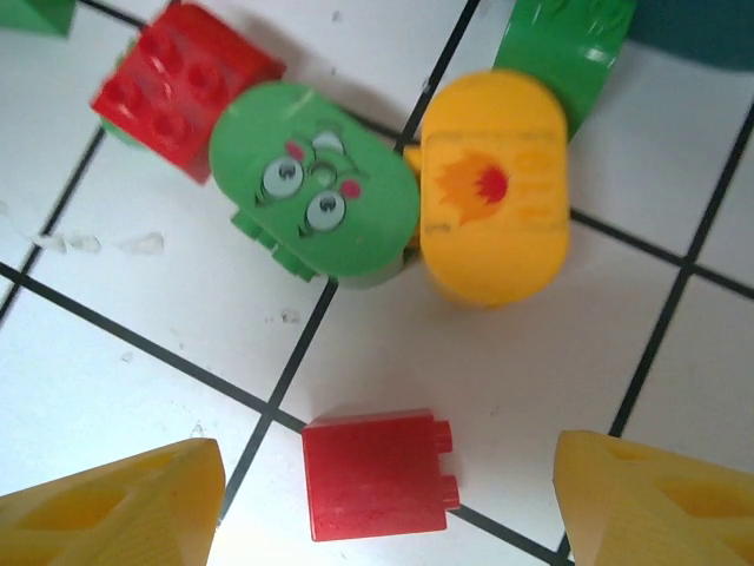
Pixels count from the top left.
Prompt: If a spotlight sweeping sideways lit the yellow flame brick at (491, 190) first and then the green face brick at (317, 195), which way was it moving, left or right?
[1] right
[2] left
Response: 2

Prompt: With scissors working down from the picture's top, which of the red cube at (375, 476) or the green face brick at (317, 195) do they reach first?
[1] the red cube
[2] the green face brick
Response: 2

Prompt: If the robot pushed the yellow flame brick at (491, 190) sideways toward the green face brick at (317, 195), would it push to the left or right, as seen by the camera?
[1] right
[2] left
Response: 2

